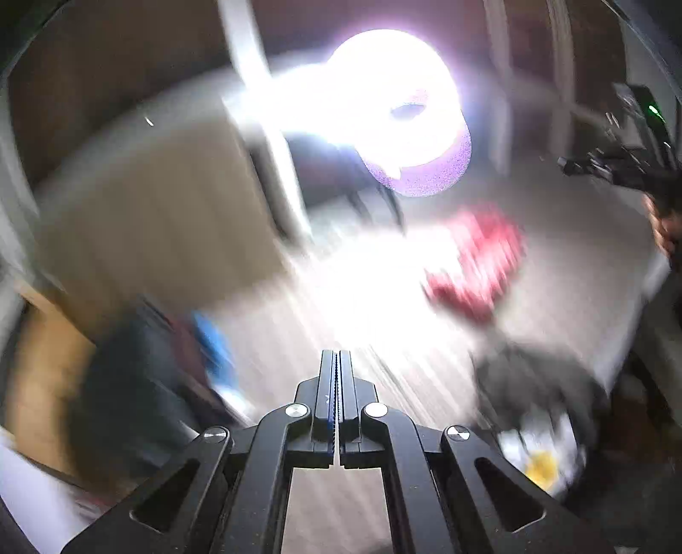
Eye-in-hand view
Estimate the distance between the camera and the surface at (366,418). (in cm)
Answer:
Depth: 7 cm.
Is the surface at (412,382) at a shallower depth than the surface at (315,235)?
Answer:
yes
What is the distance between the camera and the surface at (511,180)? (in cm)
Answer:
About 80 cm.
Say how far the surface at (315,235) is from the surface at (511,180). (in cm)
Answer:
approx 80 cm
